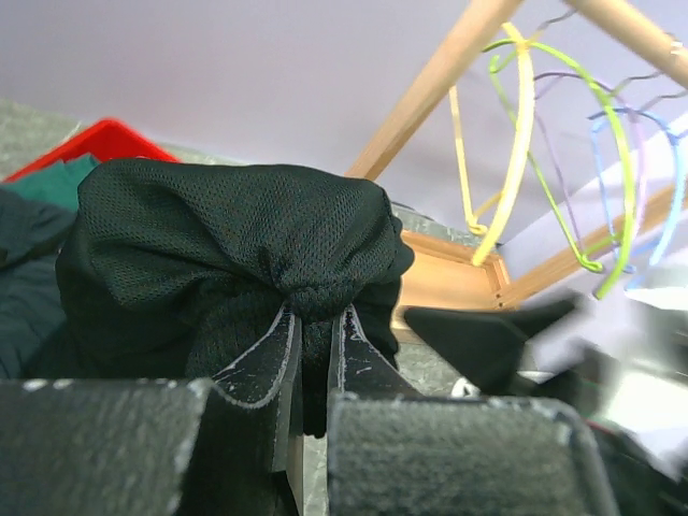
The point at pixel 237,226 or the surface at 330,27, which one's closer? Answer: The point at pixel 237,226
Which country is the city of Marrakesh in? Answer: Morocco
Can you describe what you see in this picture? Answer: A gripper pinches a dark piece of fabric, with more fabric in a red container on the left and colourful hangers on a wooden rack on the right.
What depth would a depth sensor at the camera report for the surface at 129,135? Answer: 658 millimeters
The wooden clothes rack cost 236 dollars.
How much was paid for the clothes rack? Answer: 236 dollars
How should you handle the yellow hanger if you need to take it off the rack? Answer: Lift its hook clear of the bar first.
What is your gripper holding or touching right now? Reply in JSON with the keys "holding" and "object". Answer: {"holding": true, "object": "dark mesh-like fabric"}
